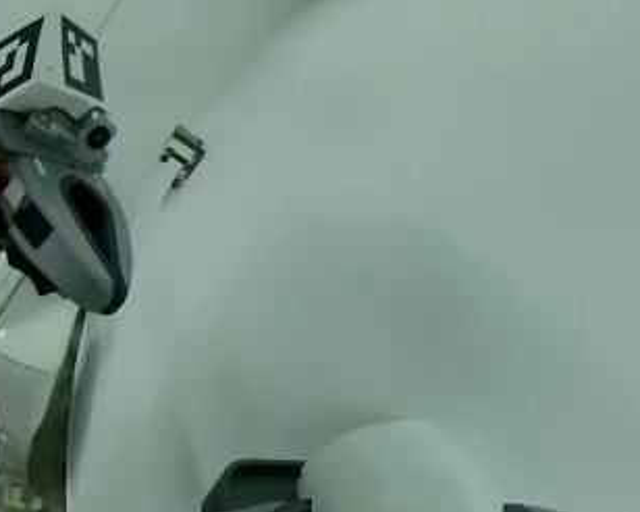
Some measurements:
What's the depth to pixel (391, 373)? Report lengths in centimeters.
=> 16.7 centimeters
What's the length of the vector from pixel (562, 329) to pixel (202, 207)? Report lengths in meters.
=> 0.644 meters
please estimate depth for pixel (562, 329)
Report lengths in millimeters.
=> 116 millimeters
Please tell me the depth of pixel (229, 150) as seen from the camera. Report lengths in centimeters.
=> 74.0 centimeters
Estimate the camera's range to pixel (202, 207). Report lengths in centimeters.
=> 64.8 centimeters
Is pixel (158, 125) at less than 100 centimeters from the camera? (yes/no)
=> No
